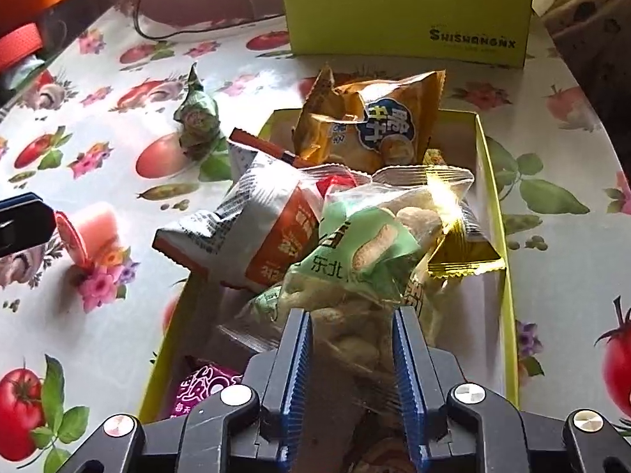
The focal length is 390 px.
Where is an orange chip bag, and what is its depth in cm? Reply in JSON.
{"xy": [368, 124], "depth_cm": 21.8}
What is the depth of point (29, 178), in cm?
33.3
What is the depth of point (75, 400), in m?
0.172
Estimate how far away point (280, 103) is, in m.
0.364
